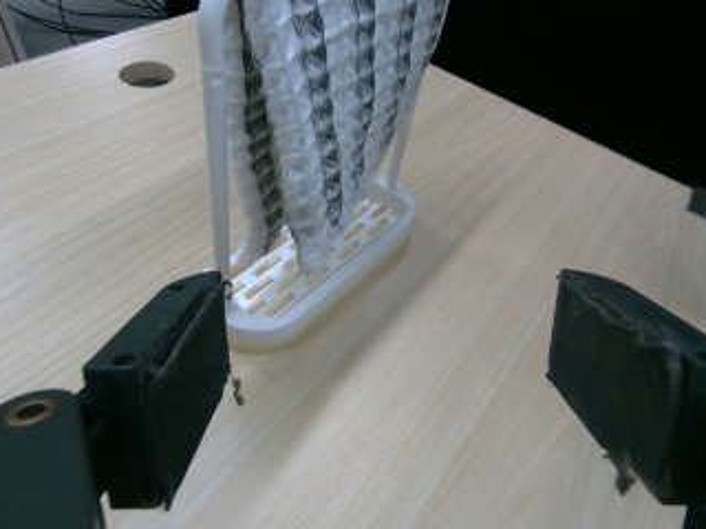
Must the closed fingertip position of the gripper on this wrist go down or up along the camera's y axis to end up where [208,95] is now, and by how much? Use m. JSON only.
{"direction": "up", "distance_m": 0.064}

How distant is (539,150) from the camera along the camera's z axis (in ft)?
1.484

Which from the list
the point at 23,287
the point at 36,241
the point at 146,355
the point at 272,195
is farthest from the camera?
the point at 36,241

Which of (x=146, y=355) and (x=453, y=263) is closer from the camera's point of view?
(x=146, y=355)

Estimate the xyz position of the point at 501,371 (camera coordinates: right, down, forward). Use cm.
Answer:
(8.9, 6.4, 28.6)

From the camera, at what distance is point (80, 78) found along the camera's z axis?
42.8 cm

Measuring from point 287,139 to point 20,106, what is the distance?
0.346 metres

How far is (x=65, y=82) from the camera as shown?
419 millimetres

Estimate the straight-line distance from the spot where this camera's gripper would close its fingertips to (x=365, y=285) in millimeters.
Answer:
201

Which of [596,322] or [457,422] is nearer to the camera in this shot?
[596,322]

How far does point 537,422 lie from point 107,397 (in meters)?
0.254

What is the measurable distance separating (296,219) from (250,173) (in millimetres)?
32

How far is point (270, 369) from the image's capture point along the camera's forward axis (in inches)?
10.43

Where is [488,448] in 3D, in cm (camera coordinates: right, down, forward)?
(7.2, 9.8, 25.3)

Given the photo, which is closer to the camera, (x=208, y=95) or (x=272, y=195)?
(x=208, y=95)

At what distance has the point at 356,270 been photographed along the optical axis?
0.293 meters

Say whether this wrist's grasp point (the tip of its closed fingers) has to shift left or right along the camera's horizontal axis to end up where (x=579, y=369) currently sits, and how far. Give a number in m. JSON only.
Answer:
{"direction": "right", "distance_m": 0.032}

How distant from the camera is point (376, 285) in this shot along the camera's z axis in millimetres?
315

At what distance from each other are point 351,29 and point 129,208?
22.2 cm

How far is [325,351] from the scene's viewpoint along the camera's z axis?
0.278 meters

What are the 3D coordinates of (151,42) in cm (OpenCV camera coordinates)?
(-20.6, -22.7, 48.7)

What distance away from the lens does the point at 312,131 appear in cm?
17.1

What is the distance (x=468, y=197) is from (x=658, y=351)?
1.093ft

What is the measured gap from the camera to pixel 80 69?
0.436 m

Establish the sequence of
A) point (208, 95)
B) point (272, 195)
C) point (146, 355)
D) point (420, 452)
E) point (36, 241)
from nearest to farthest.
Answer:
1. point (146, 355)
2. point (208, 95)
3. point (272, 195)
4. point (420, 452)
5. point (36, 241)

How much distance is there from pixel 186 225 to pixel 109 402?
0.917 feet

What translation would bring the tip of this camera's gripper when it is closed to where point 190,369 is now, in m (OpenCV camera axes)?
(-0.036, 0.009, -0.037)
